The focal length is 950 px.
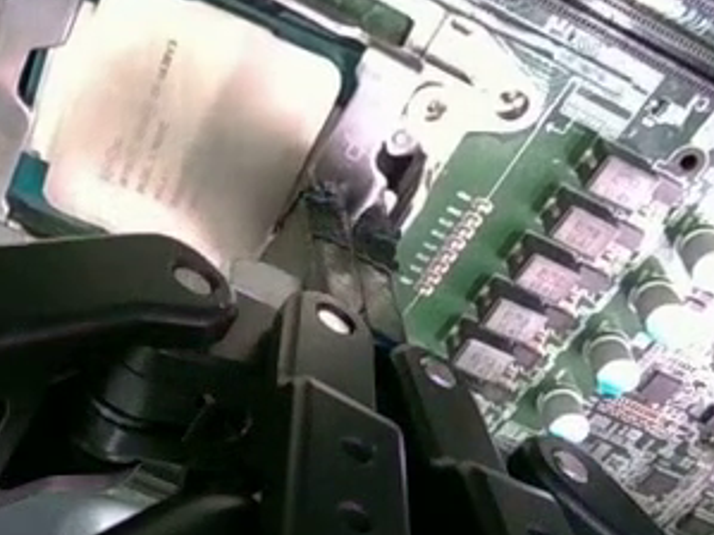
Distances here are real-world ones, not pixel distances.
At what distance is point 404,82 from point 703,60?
4.4cm

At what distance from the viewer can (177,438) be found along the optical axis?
10.5 cm

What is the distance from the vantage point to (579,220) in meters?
0.163

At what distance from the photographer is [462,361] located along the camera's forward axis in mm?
178

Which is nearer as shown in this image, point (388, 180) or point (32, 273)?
point (32, 273)

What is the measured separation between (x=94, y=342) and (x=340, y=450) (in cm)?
2.8

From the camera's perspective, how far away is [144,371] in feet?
0.335

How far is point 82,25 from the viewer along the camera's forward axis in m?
0.141

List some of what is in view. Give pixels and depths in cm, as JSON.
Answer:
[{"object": "cpu", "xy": [175, 108], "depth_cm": 14.8}]

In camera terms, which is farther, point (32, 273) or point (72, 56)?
point (72, 56)

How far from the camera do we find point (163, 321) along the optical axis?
101 millimetres

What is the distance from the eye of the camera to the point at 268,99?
14.8cm

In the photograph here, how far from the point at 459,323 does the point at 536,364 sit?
0.018 m

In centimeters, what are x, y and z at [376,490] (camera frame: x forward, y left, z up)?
(8.7, -0.2, -2.1)

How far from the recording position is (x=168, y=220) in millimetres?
159

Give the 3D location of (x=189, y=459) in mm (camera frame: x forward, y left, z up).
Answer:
(106, 19, -22)

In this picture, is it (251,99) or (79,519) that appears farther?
(79,519)
